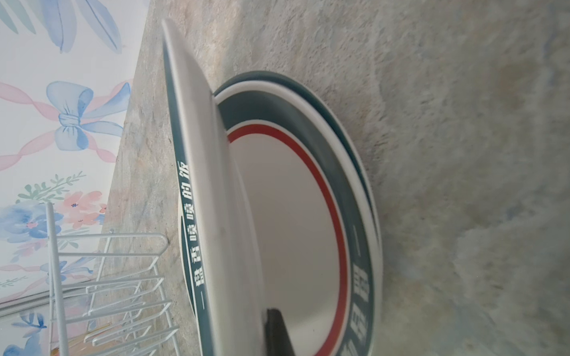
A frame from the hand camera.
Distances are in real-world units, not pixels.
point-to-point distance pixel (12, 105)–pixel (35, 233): 357 millimeters
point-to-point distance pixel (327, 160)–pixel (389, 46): 54 millimeters
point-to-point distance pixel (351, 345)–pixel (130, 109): 422 millimeters
